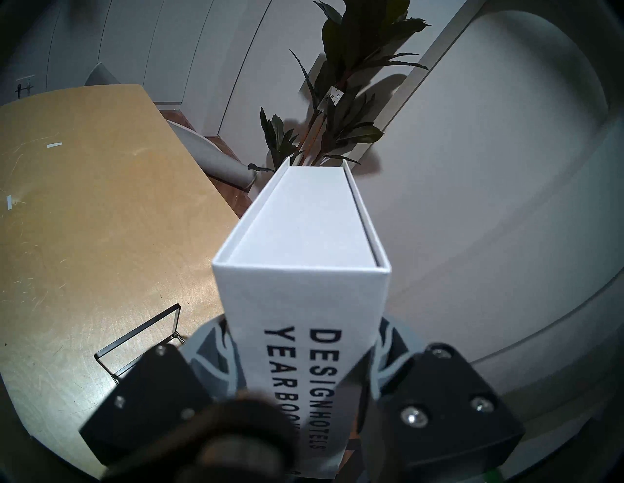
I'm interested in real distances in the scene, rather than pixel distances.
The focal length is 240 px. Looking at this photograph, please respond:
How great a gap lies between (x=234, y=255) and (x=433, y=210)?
1.401 m

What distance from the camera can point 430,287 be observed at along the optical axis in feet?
3.915

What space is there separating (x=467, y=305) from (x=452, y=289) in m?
0.112

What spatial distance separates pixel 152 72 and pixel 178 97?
1.225 feet

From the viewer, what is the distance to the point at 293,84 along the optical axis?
5.063 feet

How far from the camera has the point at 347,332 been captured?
0.235 ft

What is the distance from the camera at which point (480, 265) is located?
101.0 cm

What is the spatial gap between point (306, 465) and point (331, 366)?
110mm

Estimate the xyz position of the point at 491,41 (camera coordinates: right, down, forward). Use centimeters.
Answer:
(87.3, -93.0, 81.8)

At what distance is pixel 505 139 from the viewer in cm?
94.1

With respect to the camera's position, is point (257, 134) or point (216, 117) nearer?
point (257, 134)

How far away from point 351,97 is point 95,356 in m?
1.264

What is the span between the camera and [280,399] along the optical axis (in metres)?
0.095

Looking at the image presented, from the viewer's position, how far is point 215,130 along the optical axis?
7.085 ft

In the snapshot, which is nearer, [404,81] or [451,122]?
[404,81]

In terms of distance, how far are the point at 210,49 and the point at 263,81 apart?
1.784 feet

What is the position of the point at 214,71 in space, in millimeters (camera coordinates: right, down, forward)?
(-713, -1330, 1704)

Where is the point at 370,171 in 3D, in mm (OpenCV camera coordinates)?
(399, -416, 1416)

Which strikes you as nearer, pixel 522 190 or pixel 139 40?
pixel 522 190

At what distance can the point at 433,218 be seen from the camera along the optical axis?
1.269 metres

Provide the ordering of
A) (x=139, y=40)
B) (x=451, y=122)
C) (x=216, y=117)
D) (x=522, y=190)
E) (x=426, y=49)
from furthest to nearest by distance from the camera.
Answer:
(x=216, y=117), (x=139, y=40), (x=451, y=122), (x=522, y=190), (x=426, y=49)

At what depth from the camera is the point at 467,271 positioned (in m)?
1.055

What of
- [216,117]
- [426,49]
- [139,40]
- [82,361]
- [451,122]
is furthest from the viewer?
[216,117]
